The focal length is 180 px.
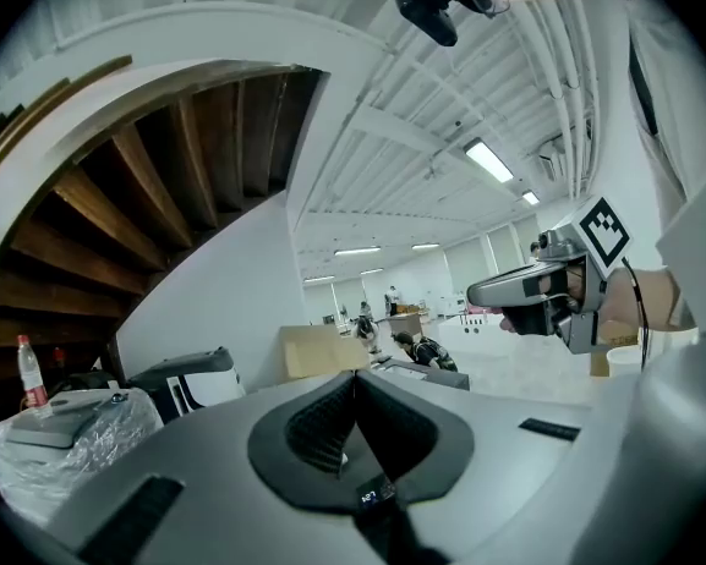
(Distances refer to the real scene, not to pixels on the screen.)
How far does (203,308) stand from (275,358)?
2.477 ft

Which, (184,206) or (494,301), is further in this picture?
(184,206)

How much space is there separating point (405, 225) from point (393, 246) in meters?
1.299

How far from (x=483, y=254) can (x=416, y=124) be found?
5.254 metres

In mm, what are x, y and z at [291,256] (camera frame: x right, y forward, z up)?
(-603, 1756, 261)

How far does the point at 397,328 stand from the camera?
5.152 m

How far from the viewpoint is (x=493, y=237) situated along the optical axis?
4901 mm

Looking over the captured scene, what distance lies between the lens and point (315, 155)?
122.7 cm

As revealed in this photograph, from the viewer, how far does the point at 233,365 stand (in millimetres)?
1097

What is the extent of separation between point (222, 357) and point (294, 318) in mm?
756

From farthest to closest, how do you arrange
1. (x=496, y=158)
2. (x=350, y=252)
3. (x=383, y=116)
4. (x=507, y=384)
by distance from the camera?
(x=350, y=252)
(x=507, y=384)
(x=496, y=158)
(x=383, y=116)

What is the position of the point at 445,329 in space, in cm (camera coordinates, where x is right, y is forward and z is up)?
(195.3, 359.3, -98.9)

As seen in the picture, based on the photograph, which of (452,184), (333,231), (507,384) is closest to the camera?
(507,384)

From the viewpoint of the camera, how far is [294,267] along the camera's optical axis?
5.754ft

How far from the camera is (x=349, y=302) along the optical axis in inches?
244.51

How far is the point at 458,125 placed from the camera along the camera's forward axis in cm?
129.0

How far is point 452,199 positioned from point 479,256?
3262 millimetres

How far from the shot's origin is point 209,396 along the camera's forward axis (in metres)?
0.803

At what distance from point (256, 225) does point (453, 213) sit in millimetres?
3822

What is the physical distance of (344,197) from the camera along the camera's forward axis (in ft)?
7.746

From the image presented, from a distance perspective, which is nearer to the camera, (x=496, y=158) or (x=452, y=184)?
(x=496, y=158)

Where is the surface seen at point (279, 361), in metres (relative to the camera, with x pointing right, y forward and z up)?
(-0.661, 1.526, -0.718)

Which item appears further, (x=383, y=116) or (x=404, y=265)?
(x=404, y=265)
